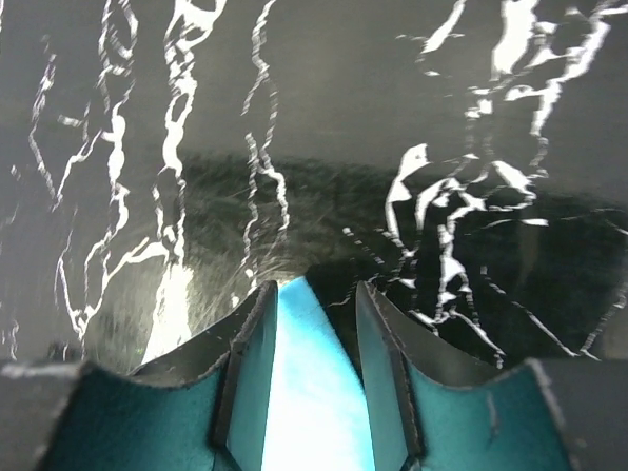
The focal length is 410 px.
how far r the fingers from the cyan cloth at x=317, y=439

Approximately 6.2 centimeters.

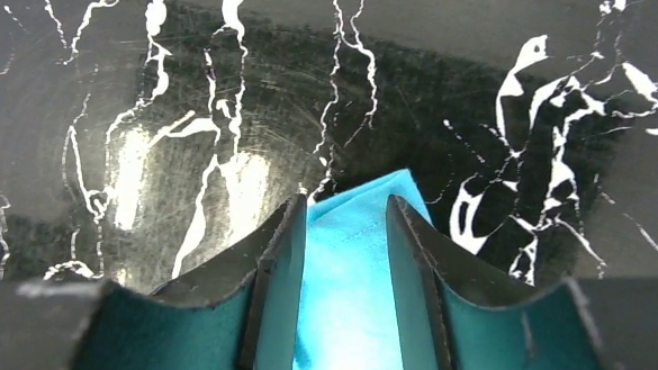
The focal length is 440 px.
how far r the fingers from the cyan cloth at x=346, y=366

Approximately 6.2 centimeters.

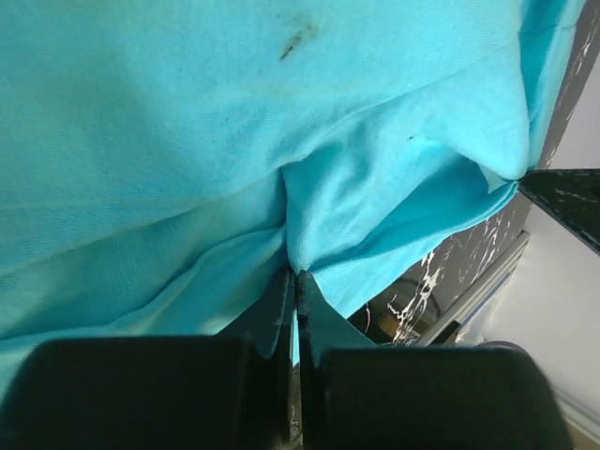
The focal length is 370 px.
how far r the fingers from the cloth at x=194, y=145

Approximately 7.4 centimeters.

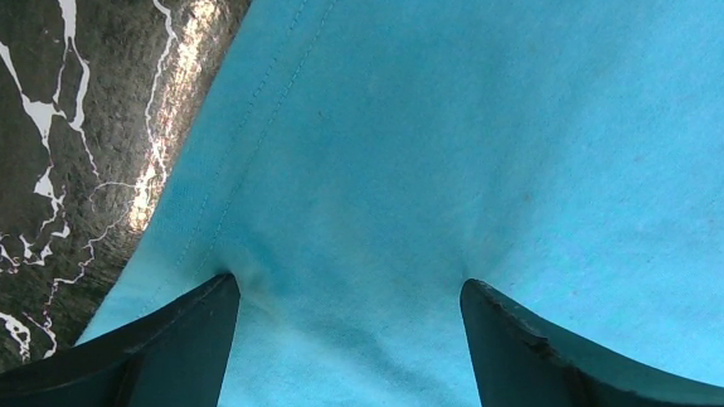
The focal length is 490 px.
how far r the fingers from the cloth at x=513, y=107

Approximately 7.2 centimeters.

